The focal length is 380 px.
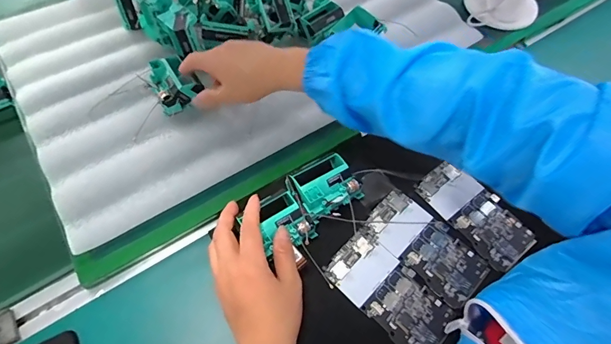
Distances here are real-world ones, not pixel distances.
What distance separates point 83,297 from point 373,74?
380mm

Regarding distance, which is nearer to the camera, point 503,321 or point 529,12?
point 503,321

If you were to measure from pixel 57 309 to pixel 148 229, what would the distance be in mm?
121

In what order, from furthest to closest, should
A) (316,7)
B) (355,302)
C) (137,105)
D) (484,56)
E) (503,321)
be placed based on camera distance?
(316,7), (137,105), (355,302), (484,56), (503,321)

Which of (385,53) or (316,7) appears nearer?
(385,53)

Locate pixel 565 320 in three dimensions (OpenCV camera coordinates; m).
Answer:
(0.181, 0.104, 0.263)

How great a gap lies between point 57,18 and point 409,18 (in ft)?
1.841

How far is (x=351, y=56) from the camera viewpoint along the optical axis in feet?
1.143

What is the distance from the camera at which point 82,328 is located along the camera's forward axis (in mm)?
381

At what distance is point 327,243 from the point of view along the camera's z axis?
0.407m

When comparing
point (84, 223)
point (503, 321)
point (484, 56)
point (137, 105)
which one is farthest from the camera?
point (137, 105)

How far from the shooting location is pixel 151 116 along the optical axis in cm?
48.4

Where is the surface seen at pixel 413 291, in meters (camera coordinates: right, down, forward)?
(0.111, 0.123, 0.388)

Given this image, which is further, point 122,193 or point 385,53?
point 122,193

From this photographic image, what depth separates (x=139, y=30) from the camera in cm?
56.0

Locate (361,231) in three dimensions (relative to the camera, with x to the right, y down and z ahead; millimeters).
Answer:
(62, 66, 416)

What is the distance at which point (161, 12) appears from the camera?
1.655 feet

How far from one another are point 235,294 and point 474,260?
0.839 feet

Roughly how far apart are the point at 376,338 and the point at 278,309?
0.361 ft

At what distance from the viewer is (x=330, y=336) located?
37.4 centimetres

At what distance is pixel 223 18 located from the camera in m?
0.546

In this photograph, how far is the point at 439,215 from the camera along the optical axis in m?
0.431

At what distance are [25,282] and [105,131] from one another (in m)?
0.192
